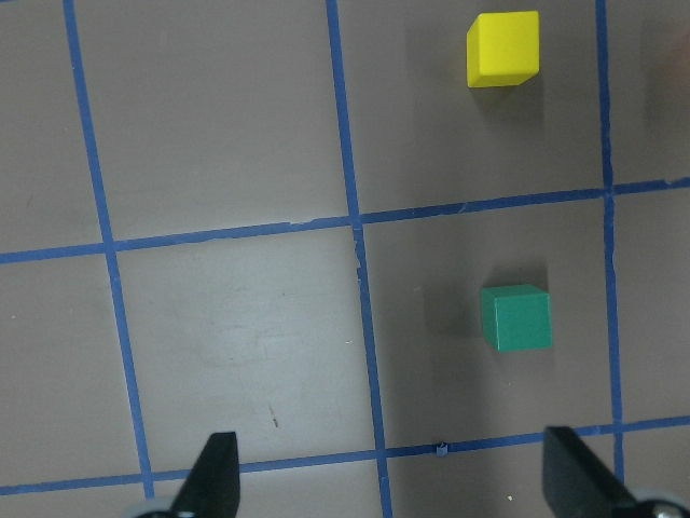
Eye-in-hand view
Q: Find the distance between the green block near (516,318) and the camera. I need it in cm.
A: 44.1
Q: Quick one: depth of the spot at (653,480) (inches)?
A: 20.1
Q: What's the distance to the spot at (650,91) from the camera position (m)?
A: 0.462
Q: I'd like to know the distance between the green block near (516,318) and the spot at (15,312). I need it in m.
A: 0.481
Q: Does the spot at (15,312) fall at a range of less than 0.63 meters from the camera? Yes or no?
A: yes
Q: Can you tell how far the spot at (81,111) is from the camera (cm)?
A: 46.6
